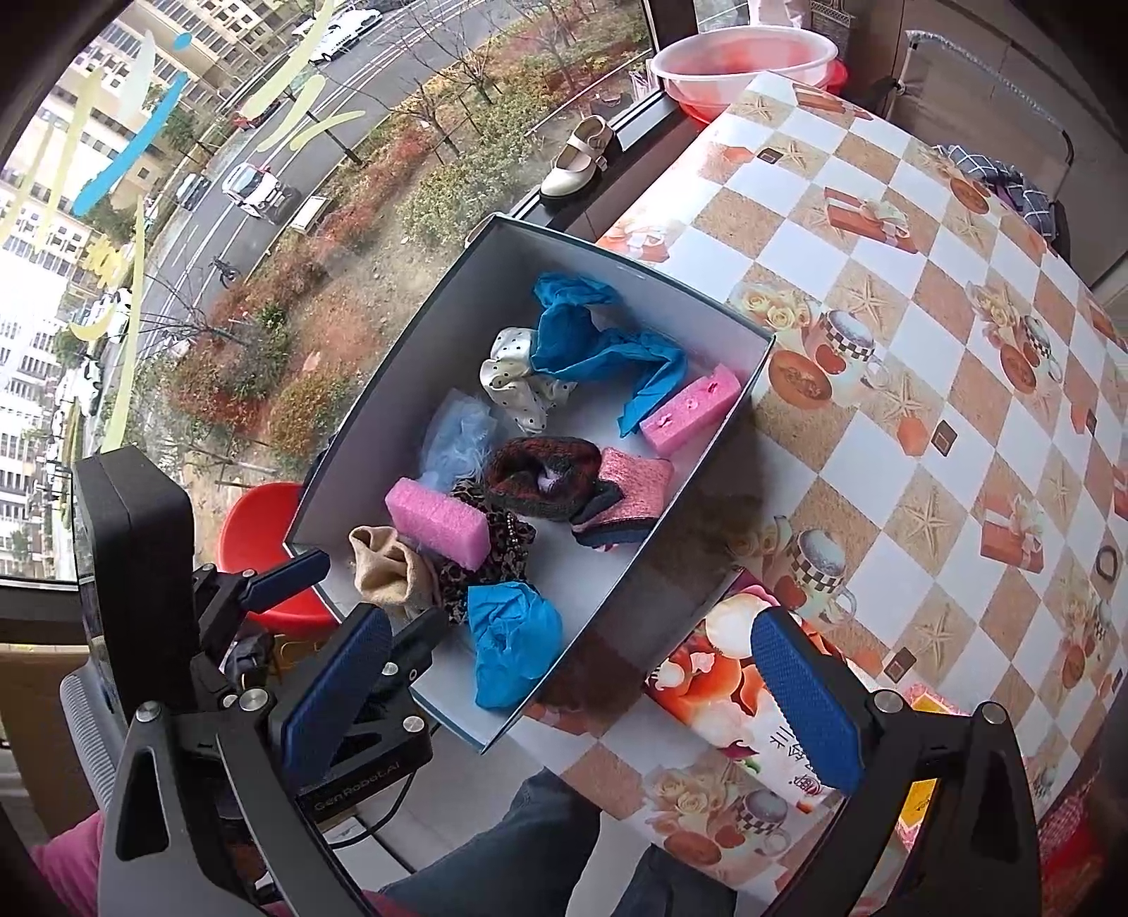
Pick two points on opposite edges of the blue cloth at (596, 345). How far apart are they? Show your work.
Actual size ≈ 10.1 cm
Endpoints: (542, 304), (665, 398)
Size in pixels = √((665 - 542)² + (398 - 304)²) = 155 px
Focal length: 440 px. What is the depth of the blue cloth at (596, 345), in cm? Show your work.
Depth = focal length · actual size / size in pixels = 440 · 10.1 / 155 = 28.7 cm
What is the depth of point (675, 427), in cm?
26.2
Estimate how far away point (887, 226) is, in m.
0.27
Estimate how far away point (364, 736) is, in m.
0.11
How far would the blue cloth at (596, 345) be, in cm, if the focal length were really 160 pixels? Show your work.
Depth = focal length · actual size / size in pixels = 160 · 10.1 / 155 = 10.4 cm
